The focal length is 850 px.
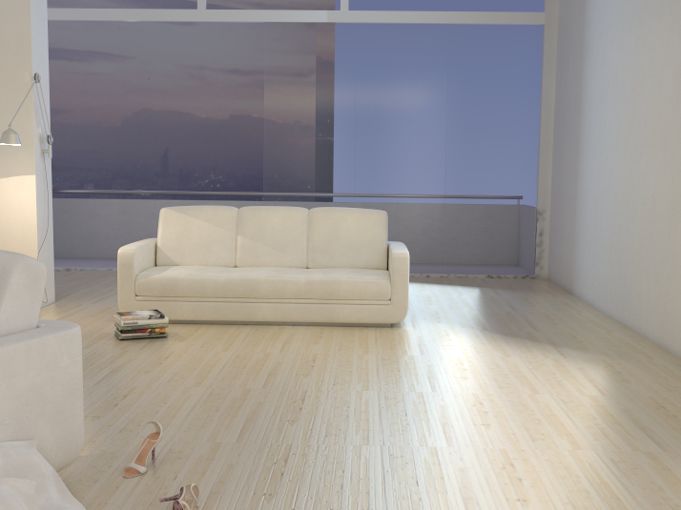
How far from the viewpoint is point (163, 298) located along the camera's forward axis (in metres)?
6.28

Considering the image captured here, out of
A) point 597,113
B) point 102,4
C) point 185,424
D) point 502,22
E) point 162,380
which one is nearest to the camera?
point 185,424

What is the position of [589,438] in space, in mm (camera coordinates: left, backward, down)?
(-1086, -3663, 801)

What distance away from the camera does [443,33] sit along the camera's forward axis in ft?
30.0

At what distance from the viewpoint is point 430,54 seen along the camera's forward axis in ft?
30.0

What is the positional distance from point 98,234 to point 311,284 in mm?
5185

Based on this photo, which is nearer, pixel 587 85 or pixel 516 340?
pixel 516 340

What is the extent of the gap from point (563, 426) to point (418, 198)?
5.65 meters

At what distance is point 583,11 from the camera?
26.1ft

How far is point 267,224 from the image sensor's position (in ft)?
22.4

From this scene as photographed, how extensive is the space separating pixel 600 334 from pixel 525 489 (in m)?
3.29

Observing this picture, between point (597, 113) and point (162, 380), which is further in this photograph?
point (597, 113)

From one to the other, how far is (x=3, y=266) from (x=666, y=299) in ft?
14.0

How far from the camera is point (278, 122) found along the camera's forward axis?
9.28 metres

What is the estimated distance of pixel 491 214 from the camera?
30.5ft

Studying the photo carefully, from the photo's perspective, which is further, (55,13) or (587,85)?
(55,13)

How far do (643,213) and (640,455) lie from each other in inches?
119

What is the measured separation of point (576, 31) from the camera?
8.19m

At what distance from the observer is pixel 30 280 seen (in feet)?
9.76

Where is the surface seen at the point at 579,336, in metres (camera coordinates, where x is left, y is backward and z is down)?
(-1.71, -6.03, 0.58)

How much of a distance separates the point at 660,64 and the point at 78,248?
7.36m

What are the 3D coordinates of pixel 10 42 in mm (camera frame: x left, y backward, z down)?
(2599, -6696, -1672)

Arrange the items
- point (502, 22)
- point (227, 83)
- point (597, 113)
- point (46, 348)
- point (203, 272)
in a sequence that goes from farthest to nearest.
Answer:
point (227, 83) > point (502, 22) > point (597, 113) > point (203, 272) > point (46, 348)
